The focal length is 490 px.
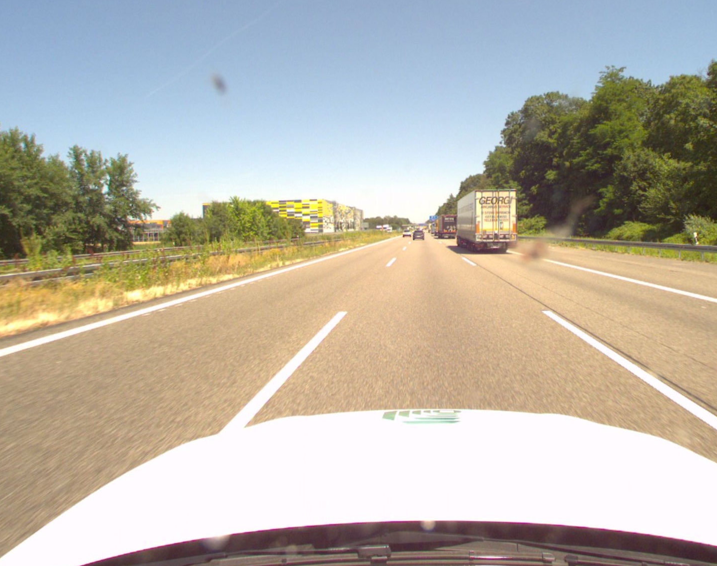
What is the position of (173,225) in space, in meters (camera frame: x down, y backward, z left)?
(-8.78, -75.54, 26.60)

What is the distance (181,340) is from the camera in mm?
7290

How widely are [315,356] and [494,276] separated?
10.3 meters

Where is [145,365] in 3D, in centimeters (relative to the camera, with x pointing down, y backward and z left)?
(89, -598, 234)

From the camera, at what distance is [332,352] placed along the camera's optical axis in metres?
6.20

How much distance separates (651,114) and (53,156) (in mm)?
80264

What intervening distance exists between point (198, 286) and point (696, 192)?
55.3 m

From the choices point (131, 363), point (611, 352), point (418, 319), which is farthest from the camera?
point (418, 319)

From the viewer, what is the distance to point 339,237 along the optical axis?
1879 inches

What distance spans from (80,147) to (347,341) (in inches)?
2105

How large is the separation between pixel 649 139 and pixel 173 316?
232 feet

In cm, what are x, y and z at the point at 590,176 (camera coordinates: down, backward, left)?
(-1653, -7158, -3712)

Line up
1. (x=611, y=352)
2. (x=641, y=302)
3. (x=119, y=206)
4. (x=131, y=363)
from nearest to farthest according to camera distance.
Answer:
(x=611, y=352) < (x=131, y=363) < (x=641, y=302) < (x=119, y=206)

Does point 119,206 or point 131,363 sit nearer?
point 131,363

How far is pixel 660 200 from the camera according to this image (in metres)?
41.2

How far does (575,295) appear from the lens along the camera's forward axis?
10420mm

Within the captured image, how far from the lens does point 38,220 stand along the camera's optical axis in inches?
1764

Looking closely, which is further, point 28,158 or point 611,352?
point 28,158

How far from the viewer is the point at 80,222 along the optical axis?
172ft

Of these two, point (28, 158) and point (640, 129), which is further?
point (640, 129)

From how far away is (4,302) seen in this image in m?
9.14

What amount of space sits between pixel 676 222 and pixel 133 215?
54.9m

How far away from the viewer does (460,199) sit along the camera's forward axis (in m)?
39.7
